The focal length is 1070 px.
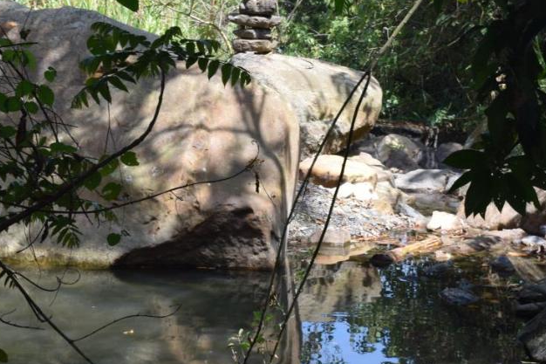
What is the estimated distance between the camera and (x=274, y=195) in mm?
9244

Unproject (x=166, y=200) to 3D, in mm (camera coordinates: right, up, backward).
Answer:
(-911, -156, -9116)

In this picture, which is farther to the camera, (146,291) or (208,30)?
(208,30)

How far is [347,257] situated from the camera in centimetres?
1055

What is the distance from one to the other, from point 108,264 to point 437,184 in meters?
6.75

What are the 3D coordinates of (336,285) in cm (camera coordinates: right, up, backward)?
(54, -88, -918)

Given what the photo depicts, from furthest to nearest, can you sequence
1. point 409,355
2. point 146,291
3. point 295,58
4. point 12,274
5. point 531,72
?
point 295,58 > point 146,291 > point 409,355 > point 12,274 > point 531,72

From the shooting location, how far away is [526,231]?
11.9 m

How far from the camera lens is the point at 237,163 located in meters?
9.41

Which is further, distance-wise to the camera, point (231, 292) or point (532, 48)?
point (231, 292)

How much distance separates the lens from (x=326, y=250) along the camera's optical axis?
11036 millimetres

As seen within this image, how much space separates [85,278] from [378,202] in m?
5.03

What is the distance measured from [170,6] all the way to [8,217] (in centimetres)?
1425

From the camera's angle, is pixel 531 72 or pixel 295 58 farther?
pixel 295 58

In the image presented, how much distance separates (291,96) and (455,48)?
4.21 meters

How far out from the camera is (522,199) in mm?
1870

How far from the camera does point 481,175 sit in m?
1.87

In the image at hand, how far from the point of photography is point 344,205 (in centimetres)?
1257

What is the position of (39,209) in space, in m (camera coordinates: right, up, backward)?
(-0.68, -0.08, -3.09)

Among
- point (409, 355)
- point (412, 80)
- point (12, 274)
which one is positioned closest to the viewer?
point (12, 274)

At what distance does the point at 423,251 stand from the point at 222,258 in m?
2.53

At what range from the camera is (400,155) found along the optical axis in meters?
17.0

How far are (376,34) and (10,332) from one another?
1267cm
